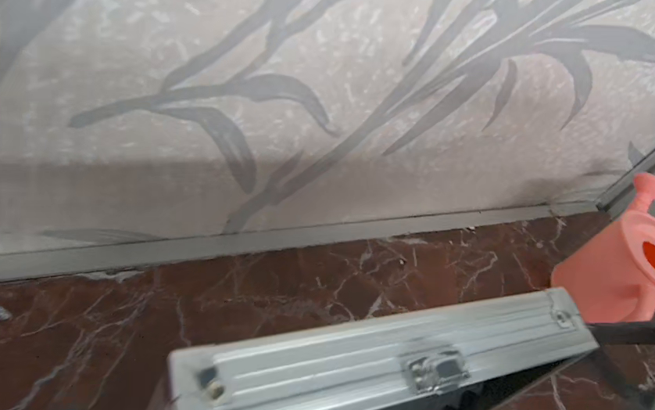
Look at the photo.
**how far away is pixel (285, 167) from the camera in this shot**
That's 48.2 centimetres.

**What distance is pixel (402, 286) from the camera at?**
Close to 55.7 centimetres.

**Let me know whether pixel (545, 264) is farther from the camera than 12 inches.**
yes

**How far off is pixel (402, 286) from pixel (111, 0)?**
38.1 centimetres

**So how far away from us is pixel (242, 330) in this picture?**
It's roughly 46.6 centimetres from the lens.

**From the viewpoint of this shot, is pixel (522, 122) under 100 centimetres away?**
yes

